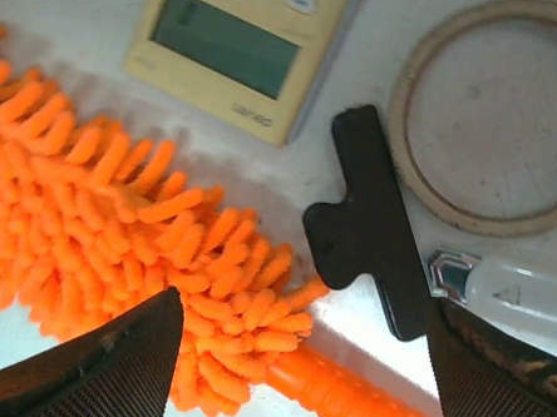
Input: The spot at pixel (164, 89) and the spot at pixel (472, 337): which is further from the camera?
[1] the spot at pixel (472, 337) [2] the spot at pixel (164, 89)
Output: 2
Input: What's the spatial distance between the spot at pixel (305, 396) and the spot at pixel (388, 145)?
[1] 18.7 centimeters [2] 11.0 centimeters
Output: 2
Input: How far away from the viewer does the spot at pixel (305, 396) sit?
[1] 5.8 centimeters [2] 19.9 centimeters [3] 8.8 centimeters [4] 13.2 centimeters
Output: 2
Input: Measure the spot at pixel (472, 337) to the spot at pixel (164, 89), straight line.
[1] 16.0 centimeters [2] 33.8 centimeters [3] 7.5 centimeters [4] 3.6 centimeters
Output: 1
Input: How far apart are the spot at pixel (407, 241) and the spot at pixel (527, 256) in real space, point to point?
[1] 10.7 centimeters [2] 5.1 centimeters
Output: 2
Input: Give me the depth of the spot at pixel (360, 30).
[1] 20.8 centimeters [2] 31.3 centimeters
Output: 1
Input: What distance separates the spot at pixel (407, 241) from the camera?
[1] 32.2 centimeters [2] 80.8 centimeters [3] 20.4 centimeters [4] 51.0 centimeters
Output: 3
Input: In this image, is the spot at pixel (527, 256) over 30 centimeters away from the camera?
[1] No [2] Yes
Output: 1
